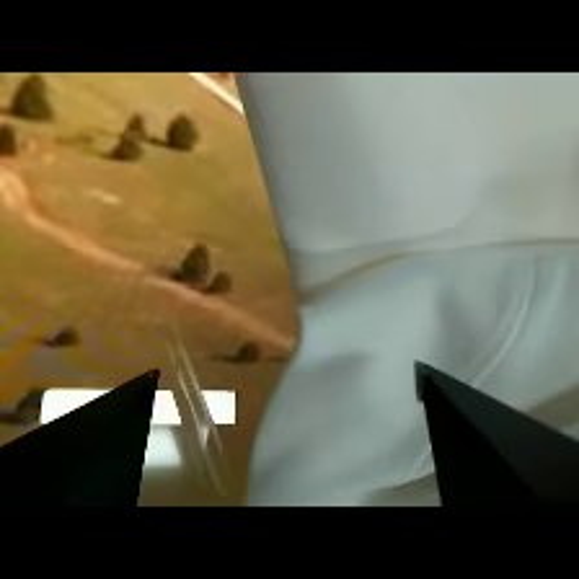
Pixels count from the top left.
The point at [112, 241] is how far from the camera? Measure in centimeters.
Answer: 17 centimeters
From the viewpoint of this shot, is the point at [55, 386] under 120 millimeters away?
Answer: Nope
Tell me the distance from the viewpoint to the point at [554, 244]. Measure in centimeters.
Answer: 23 centimeters
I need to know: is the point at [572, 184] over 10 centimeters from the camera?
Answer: Yep
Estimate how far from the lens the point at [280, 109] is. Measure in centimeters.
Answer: 17 centimeters
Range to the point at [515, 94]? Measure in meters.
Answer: 0.20 meters
